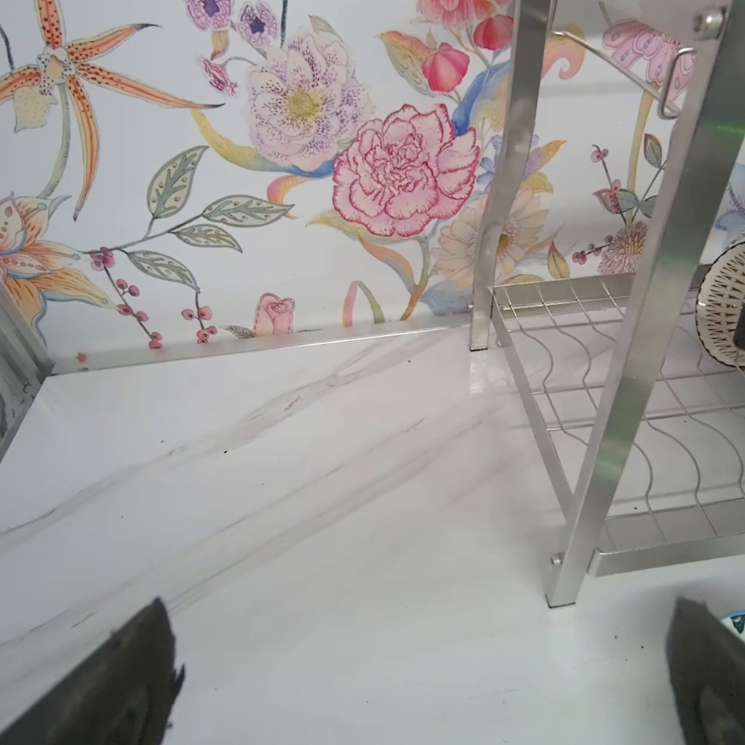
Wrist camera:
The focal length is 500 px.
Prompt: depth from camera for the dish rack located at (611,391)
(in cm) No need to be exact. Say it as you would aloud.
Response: Twenty-four centimetres.

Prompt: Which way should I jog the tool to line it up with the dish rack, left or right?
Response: Right.

